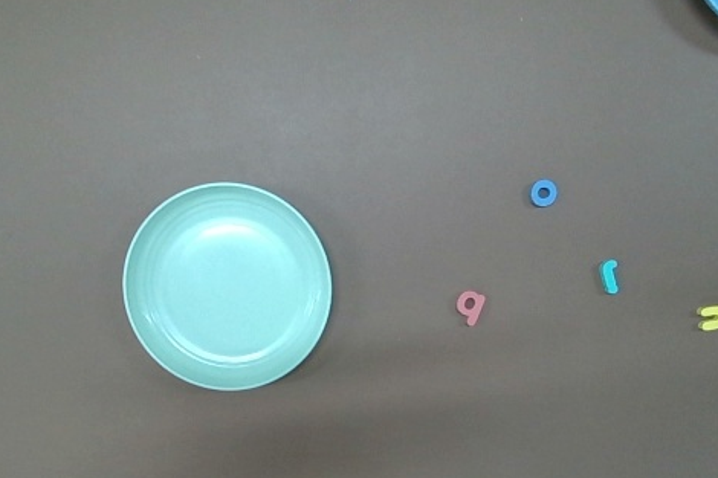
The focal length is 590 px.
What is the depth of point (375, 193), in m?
0.569
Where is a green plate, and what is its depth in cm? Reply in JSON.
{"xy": [226, 286], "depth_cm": 58.0}
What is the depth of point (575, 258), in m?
0.576
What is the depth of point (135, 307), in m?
0.566
